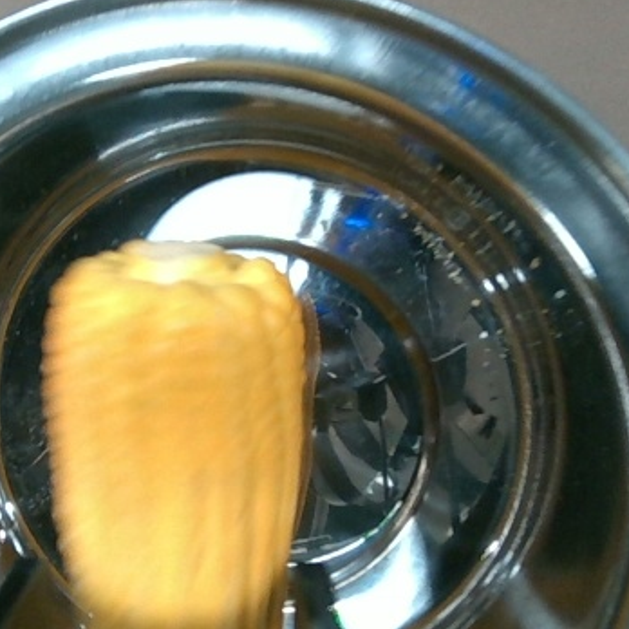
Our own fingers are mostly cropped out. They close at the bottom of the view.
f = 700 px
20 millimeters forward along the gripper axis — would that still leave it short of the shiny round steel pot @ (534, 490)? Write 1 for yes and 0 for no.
1
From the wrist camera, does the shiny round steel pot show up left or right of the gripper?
right
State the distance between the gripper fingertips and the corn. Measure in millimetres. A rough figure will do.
61 millimeters
